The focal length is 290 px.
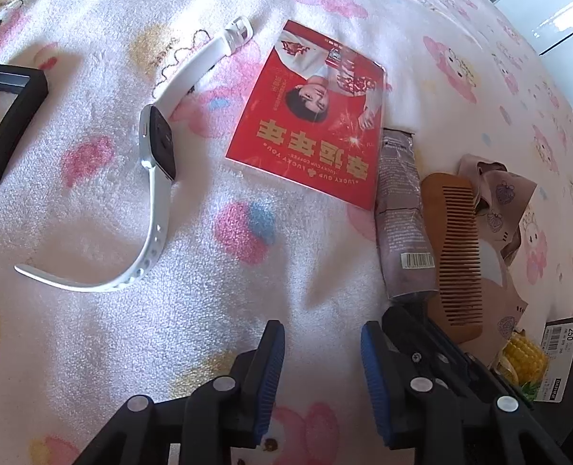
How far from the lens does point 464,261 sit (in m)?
0.163

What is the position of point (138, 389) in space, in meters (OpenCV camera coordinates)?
(-0.061, 0.061, 0.094)

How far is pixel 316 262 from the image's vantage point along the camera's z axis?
0.141 m

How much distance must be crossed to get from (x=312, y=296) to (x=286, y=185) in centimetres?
5.6

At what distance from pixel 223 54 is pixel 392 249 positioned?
0.507ft

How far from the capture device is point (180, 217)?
0.403ft

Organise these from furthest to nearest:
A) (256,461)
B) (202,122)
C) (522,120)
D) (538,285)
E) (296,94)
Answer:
1. (522,120)
2. (538,285)
3. (296,94)
4. (202,122)
5. (256,461)

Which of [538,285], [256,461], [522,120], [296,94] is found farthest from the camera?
[522,120]

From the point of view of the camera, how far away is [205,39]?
5.85 inches

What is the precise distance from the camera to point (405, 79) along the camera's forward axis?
0.207 metres

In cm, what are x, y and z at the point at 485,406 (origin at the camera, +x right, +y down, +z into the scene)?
(5.8, 5.1, 5.9)

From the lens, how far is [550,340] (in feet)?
0.665

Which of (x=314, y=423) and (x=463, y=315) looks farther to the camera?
(x=463, y=315)

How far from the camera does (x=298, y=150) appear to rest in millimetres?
152

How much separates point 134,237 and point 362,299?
0.374ft

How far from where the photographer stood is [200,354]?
0.108 metres

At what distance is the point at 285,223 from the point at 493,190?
16.5cm

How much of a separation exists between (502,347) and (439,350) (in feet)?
0.311

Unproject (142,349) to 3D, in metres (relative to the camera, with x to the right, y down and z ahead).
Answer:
(-0.059, 0.045, 0.100)

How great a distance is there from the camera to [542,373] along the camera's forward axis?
138mm

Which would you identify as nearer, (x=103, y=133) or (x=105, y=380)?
(x=105, y=380)

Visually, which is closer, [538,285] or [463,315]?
[463,315]

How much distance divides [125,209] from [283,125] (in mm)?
92
